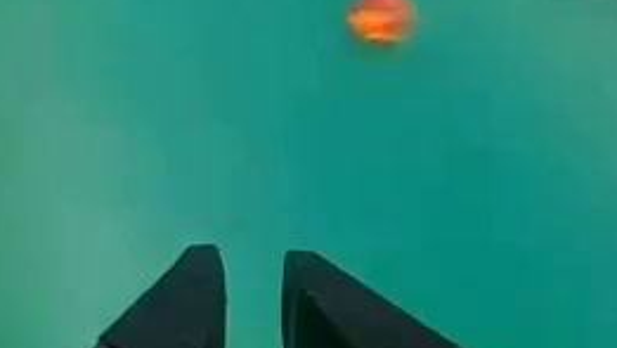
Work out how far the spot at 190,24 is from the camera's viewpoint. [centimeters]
31 centimeters

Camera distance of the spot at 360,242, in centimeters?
30 centimeters

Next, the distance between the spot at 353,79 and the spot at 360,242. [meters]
0.07 meters

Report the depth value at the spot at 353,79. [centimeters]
33 centimeters

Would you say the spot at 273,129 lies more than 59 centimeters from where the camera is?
no

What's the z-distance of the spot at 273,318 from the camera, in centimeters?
28 centimeters

